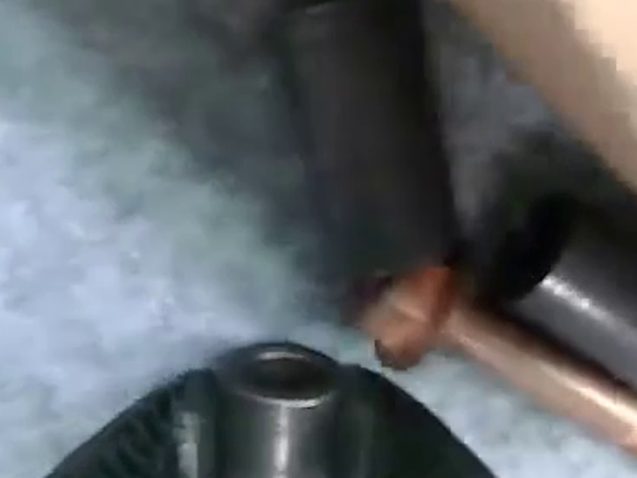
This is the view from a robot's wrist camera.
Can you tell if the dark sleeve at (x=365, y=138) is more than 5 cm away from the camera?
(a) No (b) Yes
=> b
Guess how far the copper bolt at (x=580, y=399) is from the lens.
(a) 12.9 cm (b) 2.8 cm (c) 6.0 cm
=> a
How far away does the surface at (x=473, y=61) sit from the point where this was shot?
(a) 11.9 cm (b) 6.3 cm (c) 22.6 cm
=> a
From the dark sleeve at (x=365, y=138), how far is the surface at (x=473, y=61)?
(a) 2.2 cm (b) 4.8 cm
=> a
